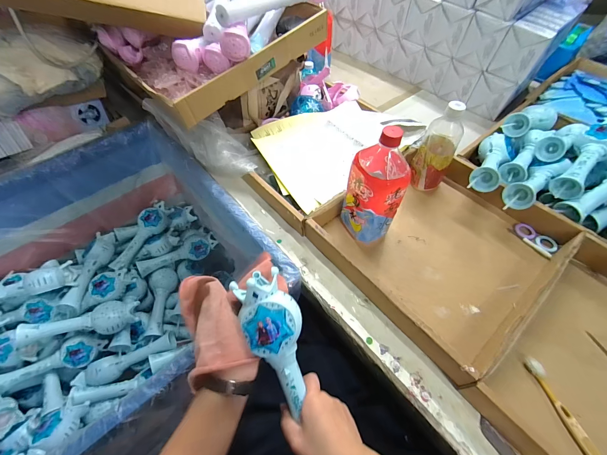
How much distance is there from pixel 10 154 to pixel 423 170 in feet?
3.140

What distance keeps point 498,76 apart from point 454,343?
26.45 inches

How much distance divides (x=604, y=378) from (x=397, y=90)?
812 mm

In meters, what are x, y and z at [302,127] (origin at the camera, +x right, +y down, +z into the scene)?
(-0.002, -0.238, 0.666)

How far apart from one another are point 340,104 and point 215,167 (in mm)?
355

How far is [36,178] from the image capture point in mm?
641

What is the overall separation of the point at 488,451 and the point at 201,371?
381 millimetres

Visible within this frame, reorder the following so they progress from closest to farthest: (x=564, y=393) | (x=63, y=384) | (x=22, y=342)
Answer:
(x=564, y=393), (x=22, y=342), (x=63, y=384)

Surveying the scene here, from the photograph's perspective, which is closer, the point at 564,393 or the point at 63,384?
the point at 564,393

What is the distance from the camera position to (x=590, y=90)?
748mm

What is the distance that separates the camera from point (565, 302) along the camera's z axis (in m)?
0.463

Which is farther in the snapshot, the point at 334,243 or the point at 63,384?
the point at 63,384

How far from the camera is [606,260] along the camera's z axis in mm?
507

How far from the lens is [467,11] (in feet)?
2.245

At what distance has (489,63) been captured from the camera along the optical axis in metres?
0.708

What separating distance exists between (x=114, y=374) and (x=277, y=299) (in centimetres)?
61.8

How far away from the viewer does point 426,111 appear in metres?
0.790

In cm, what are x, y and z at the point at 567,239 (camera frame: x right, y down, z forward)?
(48.9, 2.3, 52.2)

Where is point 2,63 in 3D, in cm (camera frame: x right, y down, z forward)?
(-58.3, -31.9, 54.7)

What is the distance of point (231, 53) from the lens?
0.510m

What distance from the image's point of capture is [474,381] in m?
0.365

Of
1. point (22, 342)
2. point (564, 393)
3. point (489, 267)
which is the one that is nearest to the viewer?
point (564, 393)
